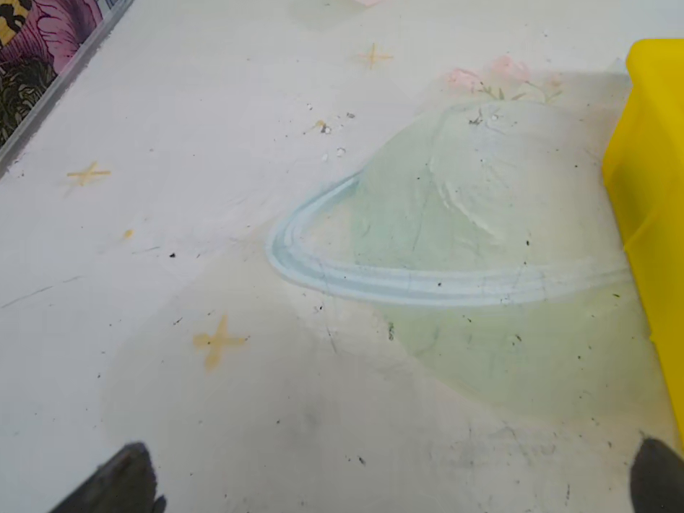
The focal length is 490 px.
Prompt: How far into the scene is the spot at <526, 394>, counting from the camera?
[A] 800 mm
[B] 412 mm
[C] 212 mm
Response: [C] 212 mm

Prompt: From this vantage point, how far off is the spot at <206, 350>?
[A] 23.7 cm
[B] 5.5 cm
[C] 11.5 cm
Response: [A] 23.7 cm

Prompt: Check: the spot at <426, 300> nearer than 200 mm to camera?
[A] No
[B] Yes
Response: [A] No

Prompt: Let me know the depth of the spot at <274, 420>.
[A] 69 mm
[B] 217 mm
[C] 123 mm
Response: [B] 217 mm

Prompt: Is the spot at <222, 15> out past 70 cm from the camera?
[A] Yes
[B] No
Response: [B] No

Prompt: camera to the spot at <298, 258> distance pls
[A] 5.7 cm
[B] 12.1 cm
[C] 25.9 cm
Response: [C] 25.9 cm

